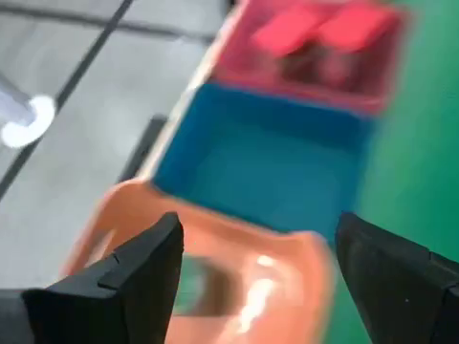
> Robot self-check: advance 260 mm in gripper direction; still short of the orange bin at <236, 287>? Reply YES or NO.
NO
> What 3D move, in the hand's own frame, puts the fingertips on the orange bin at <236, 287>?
4 mm to the left, 150 mm down, 149 mm forward
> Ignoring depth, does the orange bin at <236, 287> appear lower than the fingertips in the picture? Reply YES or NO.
YES
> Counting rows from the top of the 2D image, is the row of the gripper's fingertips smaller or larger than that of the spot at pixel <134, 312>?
smaller
